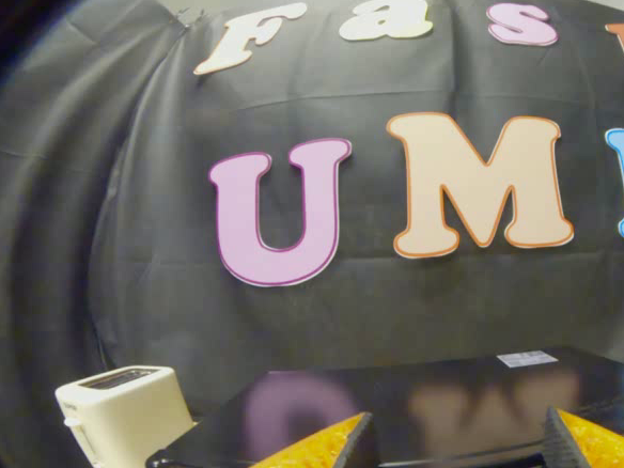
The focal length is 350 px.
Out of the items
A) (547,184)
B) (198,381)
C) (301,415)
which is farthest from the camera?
(198,381)

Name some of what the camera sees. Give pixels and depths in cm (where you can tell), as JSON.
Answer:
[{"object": "black toaster oven", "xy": [459, 400], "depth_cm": 18.8}, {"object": "white pop-up toaster", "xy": [123, 421]}]

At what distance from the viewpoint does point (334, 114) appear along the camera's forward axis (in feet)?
2.240

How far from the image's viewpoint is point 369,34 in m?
0.734

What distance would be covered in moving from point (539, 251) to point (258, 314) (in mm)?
541

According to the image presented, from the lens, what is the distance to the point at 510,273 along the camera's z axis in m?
0.539

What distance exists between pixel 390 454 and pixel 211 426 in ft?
0.397

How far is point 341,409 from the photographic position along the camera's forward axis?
202 millimetres

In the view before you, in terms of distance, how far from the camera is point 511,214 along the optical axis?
558mm

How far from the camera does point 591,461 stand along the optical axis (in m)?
0.059

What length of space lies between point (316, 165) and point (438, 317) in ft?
1.291

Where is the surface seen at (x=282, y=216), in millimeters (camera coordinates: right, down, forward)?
(-57, -38, 667)

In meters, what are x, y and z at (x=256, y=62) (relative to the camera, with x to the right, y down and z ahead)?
(-0.195, -0.488, 0.790)

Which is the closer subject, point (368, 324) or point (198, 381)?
point (368, 324)

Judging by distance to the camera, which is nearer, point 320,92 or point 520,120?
point 520,120

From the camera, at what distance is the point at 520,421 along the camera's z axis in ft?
0.448

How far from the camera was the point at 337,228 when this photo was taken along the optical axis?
0.629 m

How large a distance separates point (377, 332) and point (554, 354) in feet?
1.169
